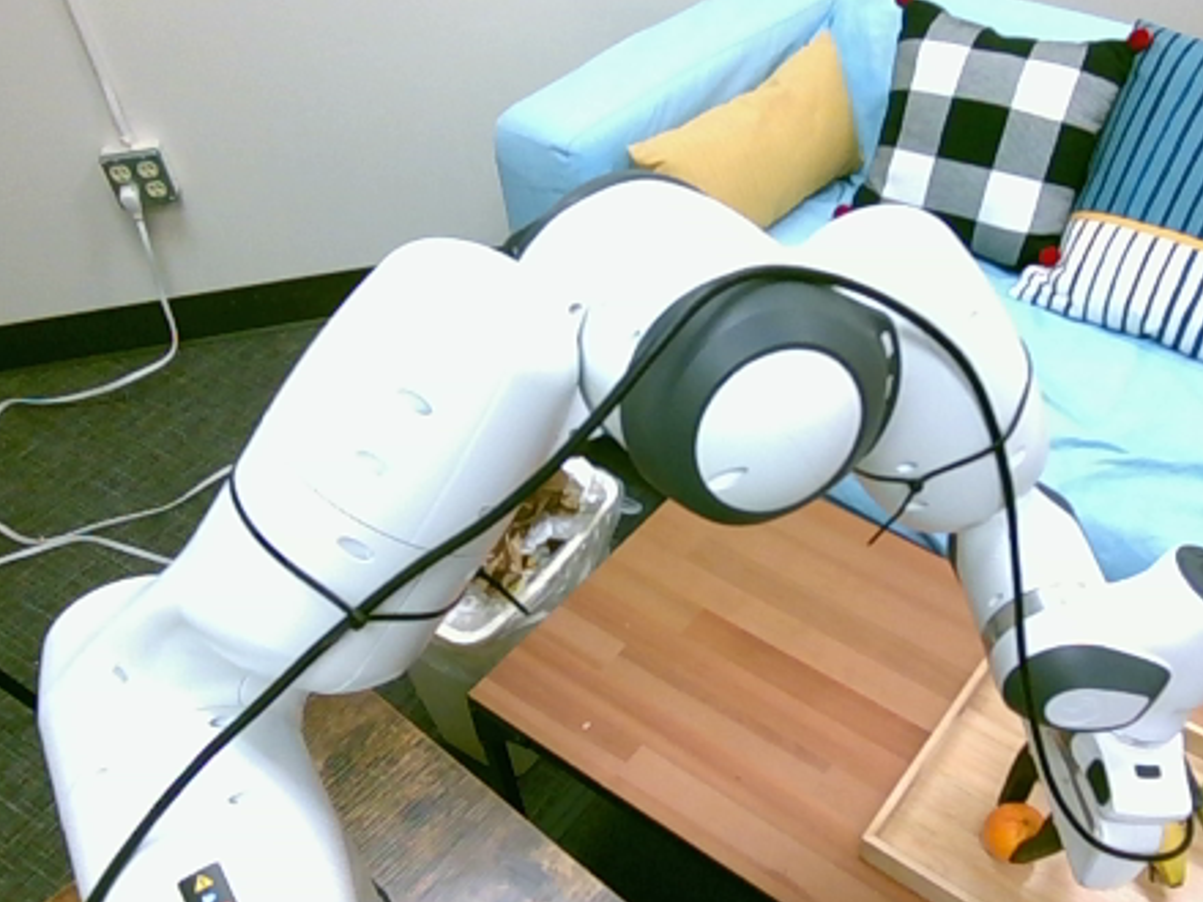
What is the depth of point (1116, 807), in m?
0.79
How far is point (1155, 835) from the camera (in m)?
0.81
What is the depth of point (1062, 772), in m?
0.89
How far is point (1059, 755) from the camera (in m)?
0.90
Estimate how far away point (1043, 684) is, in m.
0.73
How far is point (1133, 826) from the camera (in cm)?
80.7
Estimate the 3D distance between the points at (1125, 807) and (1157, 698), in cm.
10.2
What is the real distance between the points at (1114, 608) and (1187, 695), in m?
0.10
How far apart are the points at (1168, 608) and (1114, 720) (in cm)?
8.4
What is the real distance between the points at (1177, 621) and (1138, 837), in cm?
18.6
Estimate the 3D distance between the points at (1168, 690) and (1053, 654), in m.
0.08
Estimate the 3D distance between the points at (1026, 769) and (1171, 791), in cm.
17.2
